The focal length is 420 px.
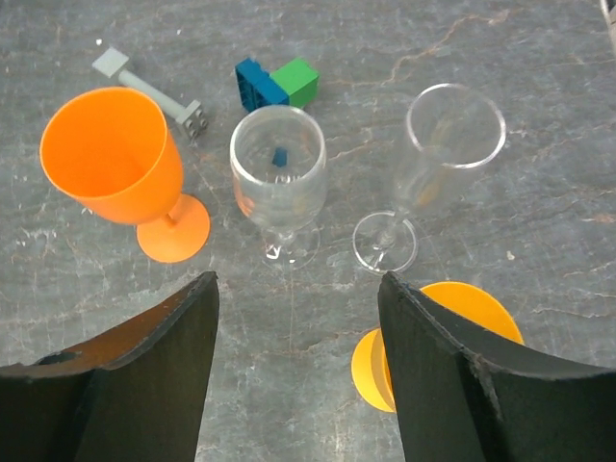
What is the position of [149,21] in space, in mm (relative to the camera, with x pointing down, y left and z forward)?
(-262, 199, 517)

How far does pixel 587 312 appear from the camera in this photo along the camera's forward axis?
40.3 centimetres

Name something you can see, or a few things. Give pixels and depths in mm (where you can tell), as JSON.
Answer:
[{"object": "clear wine glass", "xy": [279, 173]}, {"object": "clear flute", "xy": [450, 135]}, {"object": "orange foot disc", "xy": [174, 243], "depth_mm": 415}, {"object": "orange goblet", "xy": [114, 159], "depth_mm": 325}]

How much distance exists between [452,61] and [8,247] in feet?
1.755

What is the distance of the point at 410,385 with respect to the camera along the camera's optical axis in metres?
0.106

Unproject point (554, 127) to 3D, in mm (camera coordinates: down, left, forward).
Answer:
(-118, -281, 474)

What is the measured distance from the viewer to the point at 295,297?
402 mm

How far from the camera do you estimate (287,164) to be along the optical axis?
0.942 feet

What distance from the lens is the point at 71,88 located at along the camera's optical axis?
1.575 ft

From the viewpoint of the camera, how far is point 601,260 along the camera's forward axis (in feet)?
1.381

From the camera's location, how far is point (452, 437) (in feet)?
0.254

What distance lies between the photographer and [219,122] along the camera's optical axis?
46.7cm

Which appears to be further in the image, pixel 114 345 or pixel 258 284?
pixel 258 284

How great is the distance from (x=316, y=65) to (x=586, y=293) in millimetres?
380

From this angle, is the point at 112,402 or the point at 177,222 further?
the point at 177,222

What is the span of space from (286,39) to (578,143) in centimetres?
36.0

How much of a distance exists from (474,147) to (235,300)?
25.8 cm

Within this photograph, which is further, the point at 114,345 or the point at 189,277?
the point at 189,277
